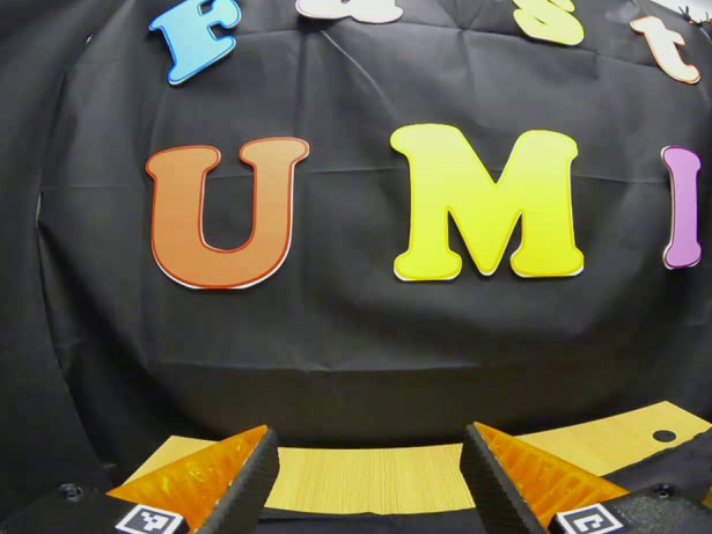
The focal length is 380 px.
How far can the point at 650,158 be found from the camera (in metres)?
0.551

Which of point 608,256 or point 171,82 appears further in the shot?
point 171,82

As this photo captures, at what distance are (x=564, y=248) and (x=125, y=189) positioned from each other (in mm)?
839

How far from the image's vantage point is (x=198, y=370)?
0.593 metres

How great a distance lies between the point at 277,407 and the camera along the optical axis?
1.950ft

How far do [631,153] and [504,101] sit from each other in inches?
11.42

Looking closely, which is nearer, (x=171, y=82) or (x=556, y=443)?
(x=556, y=443)

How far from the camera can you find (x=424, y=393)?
58.8 cm

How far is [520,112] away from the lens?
58.4 centimetres

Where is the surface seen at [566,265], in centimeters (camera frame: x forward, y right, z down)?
(57.4, 36.8, -0.6)

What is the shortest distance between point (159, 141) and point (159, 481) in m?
0.747

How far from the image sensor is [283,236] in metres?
0.597

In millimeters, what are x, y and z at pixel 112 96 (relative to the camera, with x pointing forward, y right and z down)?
(637, -570, -454)

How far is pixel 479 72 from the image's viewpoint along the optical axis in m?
0.594

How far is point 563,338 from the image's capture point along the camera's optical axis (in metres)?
0.577

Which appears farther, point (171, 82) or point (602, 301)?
point (171, 82)

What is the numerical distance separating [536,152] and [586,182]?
117mm

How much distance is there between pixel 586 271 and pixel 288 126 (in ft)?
2.002

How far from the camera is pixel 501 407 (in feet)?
1.945

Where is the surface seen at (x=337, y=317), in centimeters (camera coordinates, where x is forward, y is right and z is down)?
(58.6, -3.0, 9.2)

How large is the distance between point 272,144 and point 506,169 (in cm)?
40.9
